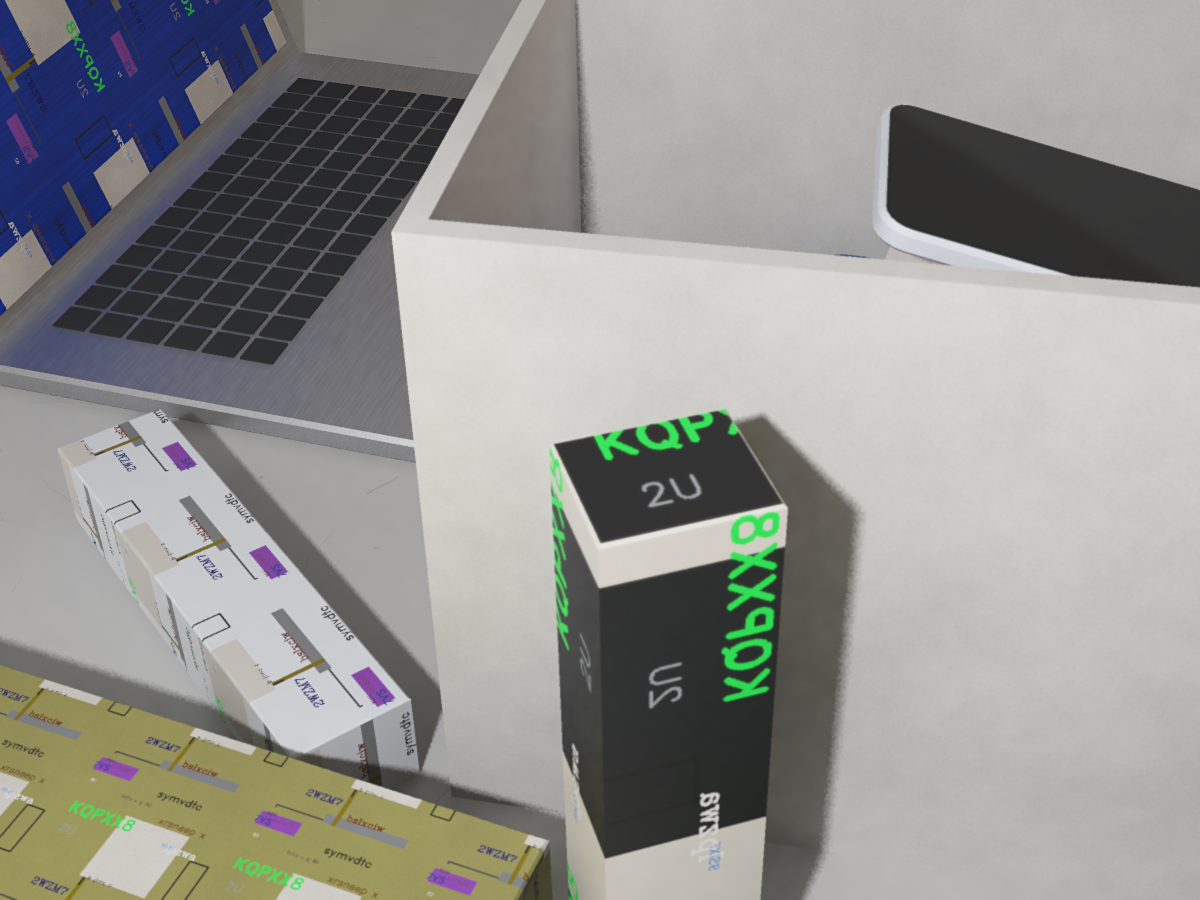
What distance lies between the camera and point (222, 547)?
611 mm

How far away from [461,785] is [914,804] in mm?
149

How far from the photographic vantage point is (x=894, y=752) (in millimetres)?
513

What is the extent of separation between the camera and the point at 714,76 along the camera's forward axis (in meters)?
0.597

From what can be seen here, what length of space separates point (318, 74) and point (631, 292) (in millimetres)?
599

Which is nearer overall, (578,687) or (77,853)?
(578,687)

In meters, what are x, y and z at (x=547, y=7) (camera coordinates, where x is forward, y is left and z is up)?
(0.547, 0.017, 0.144)

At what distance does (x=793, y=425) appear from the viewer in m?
0.444

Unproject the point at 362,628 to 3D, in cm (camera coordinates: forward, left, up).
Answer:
(63.2, 8.9, -6.7)

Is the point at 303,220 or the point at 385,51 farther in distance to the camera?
the point at 385,51

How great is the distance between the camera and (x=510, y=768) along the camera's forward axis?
0.553 meters

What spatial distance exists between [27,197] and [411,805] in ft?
1.385

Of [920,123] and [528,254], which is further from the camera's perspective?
[920,123]

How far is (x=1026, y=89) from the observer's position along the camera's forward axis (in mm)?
578

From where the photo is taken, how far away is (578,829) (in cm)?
45.9

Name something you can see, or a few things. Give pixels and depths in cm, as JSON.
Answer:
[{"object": "laptop", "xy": [209, 216], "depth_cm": 84.7}]

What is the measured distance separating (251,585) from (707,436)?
25.5 cm

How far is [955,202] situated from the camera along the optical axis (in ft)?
1.657
